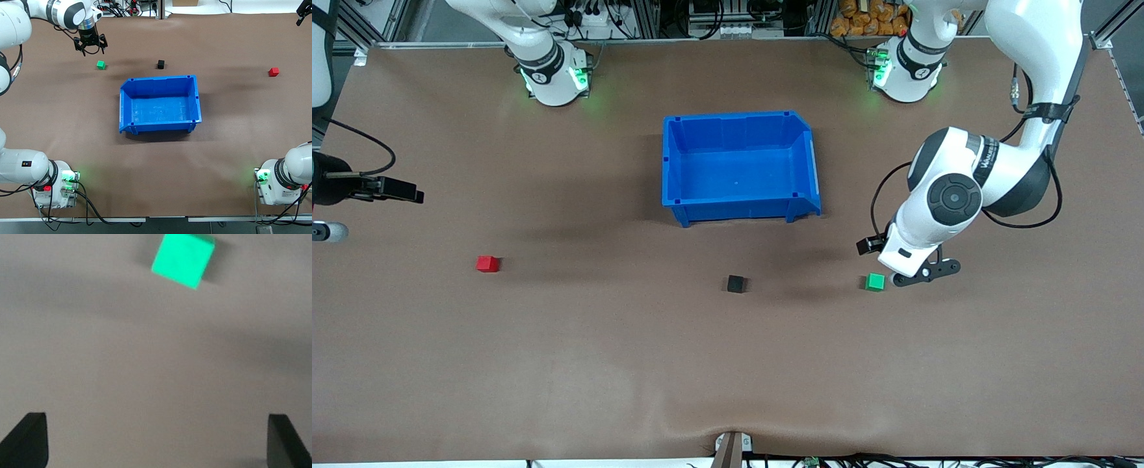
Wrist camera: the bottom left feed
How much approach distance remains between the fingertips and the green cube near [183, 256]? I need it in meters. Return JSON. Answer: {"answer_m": 0.116}
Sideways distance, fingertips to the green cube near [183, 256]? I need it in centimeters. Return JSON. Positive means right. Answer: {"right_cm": 1.1}
